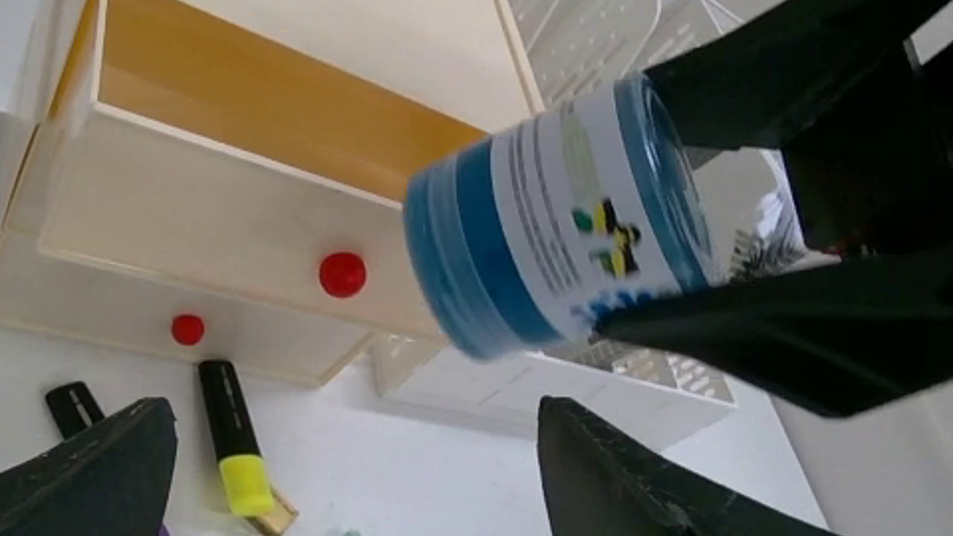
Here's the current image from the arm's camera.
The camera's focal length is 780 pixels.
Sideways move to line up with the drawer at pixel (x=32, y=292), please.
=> Left 180mm.
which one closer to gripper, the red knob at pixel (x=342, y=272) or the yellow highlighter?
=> The red knob.
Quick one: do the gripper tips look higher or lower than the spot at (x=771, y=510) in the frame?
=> Higher.
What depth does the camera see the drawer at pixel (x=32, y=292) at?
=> 415mm.
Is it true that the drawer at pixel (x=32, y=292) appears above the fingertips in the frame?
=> Yes.
